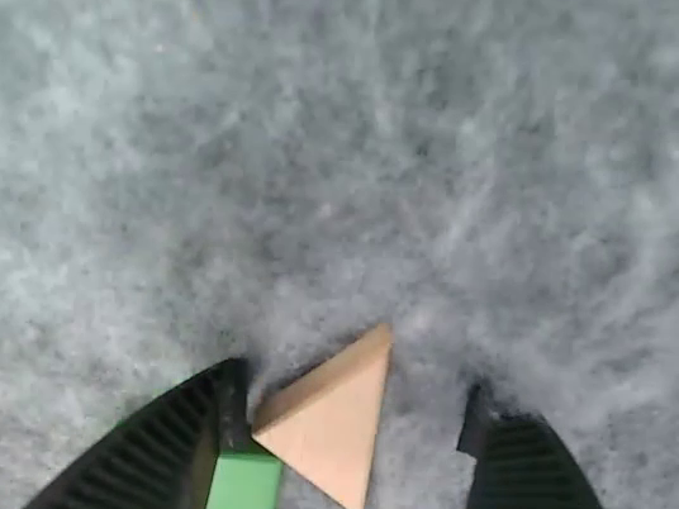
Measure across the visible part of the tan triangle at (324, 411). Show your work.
Physical size ≈ 2.2 cm
Opposite edges: (265, 402), (378, 421)
Apparent size = √((378 − 265)² + (421 − 402)²) = 115 px
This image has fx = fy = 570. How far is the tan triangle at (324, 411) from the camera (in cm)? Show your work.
Distance = focal length × physical size ÷ apparent size = 570 × 2.2 ÷ 115 = 10.9 cm
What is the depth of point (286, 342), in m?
0.107
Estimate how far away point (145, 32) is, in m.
0.081
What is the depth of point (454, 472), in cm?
12.3
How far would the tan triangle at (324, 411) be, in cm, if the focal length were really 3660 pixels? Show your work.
Distance = focal length × physical size ÷ apparent size = 3660 × 2.2 ÷ 115 = 70.0 cm
